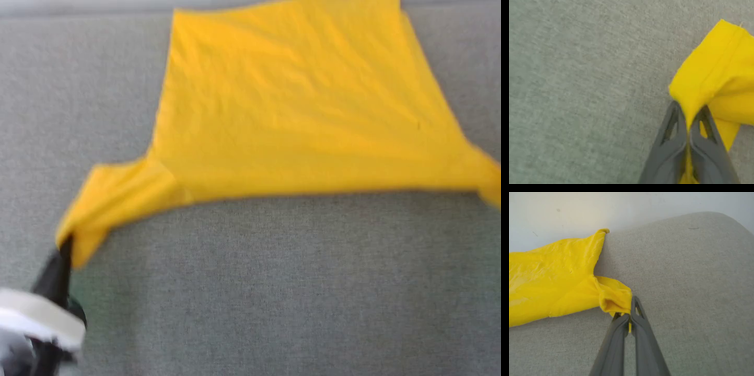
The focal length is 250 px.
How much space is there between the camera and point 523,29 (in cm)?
13.1

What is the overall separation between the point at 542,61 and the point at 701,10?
0.111 metres

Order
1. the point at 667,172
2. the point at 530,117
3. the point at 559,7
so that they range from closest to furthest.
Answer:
the point at 667,172 < the point at 530,117 < the point at 559,7

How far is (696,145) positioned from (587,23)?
95 millimetres

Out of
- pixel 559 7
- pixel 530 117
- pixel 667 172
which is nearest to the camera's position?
pixel 667 172

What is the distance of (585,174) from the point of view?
115 mm

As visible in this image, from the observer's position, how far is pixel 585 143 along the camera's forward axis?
119mm

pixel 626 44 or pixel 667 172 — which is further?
pixel 626 44

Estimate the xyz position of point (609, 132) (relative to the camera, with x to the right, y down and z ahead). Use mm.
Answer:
(-9, 18, 123)

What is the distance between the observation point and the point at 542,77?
0.410ft

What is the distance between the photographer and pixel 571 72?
5.07 inches

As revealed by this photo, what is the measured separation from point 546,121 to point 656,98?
51mm

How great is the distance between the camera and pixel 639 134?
126 mm

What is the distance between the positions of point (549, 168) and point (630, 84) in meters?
0.050

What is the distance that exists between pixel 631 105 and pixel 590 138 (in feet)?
0.077

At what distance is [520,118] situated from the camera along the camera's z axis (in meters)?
0.117

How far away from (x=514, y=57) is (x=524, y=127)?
0.105 feet

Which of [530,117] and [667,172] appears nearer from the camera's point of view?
[667,172]

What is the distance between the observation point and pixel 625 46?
0.469 feet

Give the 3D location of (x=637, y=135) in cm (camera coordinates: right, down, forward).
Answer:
(0.3, 2.0, 12.6)

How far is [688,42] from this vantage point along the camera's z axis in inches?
6.21

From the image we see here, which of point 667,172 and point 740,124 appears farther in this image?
point 740,124

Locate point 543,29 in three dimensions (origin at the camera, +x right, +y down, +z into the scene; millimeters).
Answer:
(-41, -30, 134)
